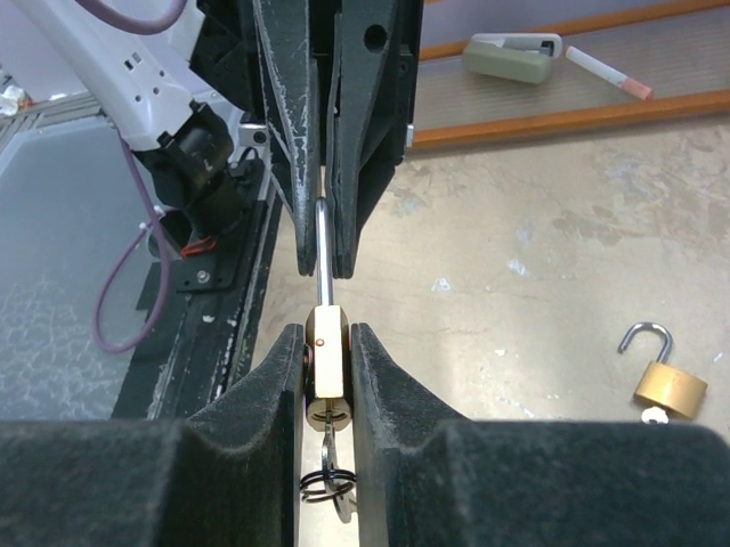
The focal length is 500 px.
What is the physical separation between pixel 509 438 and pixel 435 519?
0.013 m

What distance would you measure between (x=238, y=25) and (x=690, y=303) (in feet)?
1.270

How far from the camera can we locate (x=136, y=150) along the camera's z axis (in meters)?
0.464

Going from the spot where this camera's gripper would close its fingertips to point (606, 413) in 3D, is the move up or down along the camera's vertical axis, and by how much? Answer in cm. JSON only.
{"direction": "down", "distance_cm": 8.4}

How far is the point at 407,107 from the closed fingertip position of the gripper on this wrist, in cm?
11.2

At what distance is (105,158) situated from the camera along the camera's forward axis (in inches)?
28.94

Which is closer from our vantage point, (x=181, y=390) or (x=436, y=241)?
(x=181, y=390)

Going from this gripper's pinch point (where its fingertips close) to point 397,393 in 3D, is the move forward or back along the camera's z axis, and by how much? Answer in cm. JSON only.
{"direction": "back", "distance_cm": 5.9}

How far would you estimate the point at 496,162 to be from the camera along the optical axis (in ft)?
1.775

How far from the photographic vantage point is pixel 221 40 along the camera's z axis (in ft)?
0.950

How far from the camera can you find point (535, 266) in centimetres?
45.4

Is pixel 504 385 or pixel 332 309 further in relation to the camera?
pixel 504 385

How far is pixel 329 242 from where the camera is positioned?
160mm

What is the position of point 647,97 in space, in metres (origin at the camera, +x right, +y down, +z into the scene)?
(0.280, -0.175, 0.509)

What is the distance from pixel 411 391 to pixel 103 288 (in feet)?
1.851

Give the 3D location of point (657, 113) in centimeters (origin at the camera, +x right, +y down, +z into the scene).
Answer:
(28.3, -15.5, 49.8)

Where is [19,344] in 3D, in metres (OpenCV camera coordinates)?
(-0.400, 0.083, 0.544)

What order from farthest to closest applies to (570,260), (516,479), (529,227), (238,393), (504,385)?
(529,227) > (570,260) > (504,385) > (238,393) > (516,479)

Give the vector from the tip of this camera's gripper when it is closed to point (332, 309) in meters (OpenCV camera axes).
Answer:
(0.002, -0.008, -0.015)

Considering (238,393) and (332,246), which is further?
(332,246)

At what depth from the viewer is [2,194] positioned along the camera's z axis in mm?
748

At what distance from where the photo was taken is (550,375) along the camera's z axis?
1.291 feet

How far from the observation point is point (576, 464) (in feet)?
0.110

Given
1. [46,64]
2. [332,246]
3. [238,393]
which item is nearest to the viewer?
[238,393]

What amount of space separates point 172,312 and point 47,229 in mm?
298

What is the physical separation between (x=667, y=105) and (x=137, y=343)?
0.580 meters

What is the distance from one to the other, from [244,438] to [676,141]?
1.833 feet
